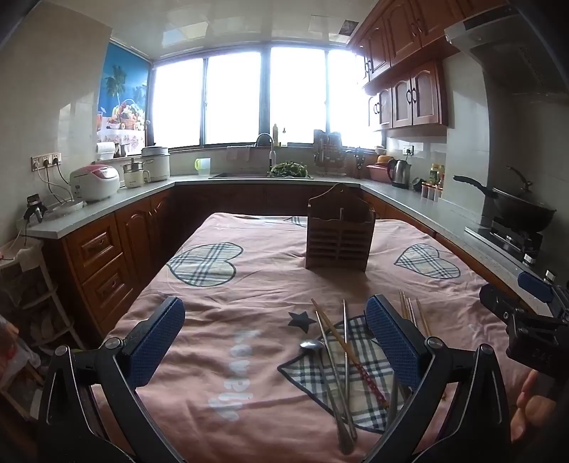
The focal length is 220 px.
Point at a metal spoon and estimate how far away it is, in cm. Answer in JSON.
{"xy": [313, 344], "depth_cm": 27.3}
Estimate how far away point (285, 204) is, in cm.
162.6
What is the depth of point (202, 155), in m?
2.05
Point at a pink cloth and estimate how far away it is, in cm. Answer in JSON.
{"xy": [218, 396], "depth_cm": 19.3}
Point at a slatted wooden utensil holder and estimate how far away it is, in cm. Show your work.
Position in the image: (329, 245)
Endpoints: (339, 267), (342, 184)
Size in the image = sqrt((342 - 339)^2 + (267 - 184)^2) = 83 px
Physical size ≈ 19.1 cm
Distance = focal length * physical size / size in the image = 220 * 19.1 / 83 = 50.6 cm
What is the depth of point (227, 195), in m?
1.61
